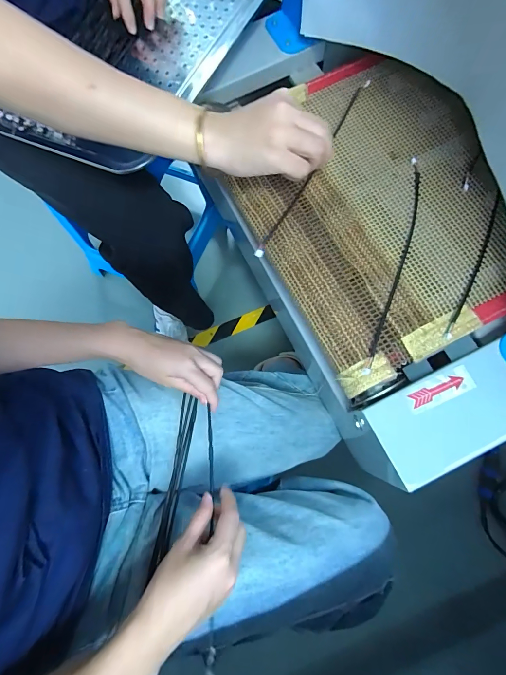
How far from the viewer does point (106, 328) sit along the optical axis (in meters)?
0.375

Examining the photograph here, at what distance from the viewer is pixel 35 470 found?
12.24 inches

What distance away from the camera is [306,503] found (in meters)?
0.417

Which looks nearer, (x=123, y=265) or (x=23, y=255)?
(x=123, y=265)

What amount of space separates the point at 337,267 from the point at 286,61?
1.055ft

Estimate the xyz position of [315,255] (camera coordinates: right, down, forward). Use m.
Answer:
(0.073, -0.096, 0.396)

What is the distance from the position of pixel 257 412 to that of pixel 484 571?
778 millimetres

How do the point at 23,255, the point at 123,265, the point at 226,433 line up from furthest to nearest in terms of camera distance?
the point at 23,255 → the point at 123,265 → the point at 226,433

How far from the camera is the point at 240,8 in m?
0.476

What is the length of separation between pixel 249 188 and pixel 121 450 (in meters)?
0.358

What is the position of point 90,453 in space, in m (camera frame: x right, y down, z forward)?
(-0.179, 0.128, 0.370)

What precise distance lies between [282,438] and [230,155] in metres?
0.358

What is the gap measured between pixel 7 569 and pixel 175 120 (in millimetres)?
416

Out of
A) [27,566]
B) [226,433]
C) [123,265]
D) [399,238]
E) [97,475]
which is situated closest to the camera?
[27,566]

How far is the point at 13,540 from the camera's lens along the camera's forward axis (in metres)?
0.276

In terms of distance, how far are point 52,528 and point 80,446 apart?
8.1 cm

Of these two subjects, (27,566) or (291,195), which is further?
(291,195)

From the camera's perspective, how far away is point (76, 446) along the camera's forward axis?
36.3cm

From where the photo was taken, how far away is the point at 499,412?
1.099ft

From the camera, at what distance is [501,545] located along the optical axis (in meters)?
0.817

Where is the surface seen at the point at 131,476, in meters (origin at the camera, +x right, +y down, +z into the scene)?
(-0.149, 0.169, 0.411)

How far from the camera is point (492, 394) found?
1.114ft

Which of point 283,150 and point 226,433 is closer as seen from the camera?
point 283,150
